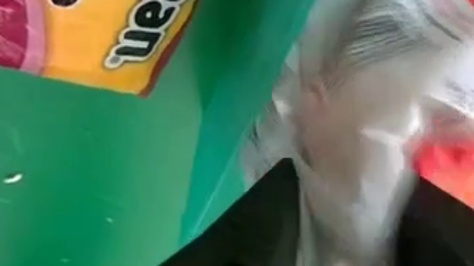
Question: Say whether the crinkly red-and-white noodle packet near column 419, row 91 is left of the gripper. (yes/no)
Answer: No.

